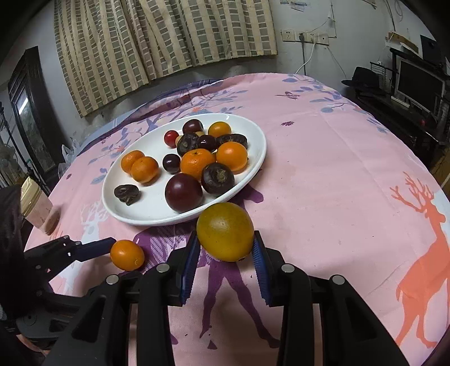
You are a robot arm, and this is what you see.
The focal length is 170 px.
Horizontally in the image, the white oval plate @ (x=152, y=210) is, relative to the pink deer-print cloth @ (x=338, y=196), to the left.
The way the yellow-green round fruit @ (x=225, y=230) must go, vertically in the frame, to land at the small orange @ (x=232, y=154) is up.
If the small orange @ (x=232, y=154) were picked up and set down at the white oval plate @ (x=152, y=210), it would have traveled across the image to the left.
Which way the yellow-green round fruit @ (x=225, y=230) moves to reach the white oval plate @ (x=152, y=210), left or right in the image: left.
Pushing the yellow-green round fruit @ (x=225, y=230) to the small orange @ (x=232, y=154) moves it, in depth from the camera, farther
The vertical direction in the picture that takes the white oval plate @ (x=152, y=210) to the small orange @ (x=232, y=154) is up.
